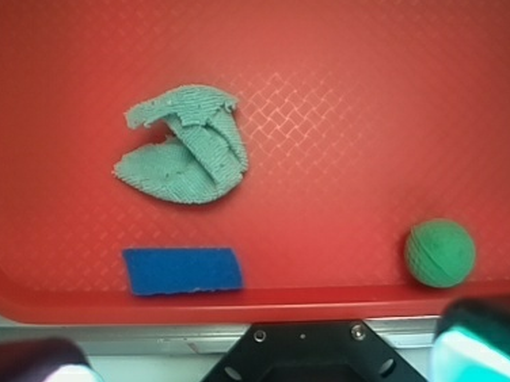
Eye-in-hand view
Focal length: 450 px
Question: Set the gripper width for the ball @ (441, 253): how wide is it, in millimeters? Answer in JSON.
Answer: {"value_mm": 46}

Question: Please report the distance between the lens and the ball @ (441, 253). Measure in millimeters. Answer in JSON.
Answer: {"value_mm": 291}

